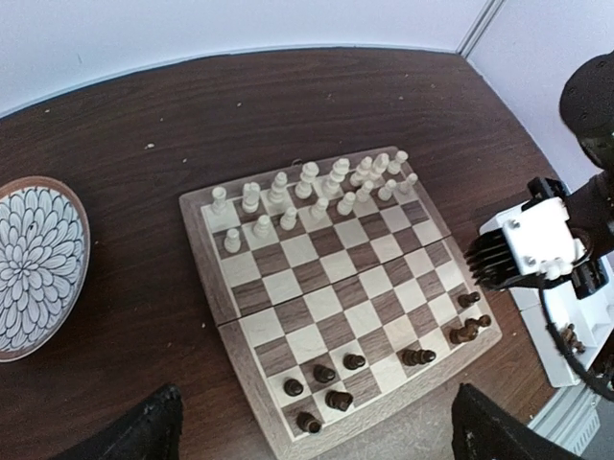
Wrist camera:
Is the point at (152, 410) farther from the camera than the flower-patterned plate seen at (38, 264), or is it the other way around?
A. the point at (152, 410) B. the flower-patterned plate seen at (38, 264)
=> B. the flower-patterned plate seen at (38, 264)
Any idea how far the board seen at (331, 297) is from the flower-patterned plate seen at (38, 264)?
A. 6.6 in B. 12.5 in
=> B. 12.5 in
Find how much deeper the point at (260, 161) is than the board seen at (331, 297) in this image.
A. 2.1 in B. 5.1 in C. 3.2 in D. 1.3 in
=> C. 3.2 in
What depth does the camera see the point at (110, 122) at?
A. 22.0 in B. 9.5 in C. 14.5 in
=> C. 14.5 in
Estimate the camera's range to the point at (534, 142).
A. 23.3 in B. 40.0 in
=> A. 23.3 in
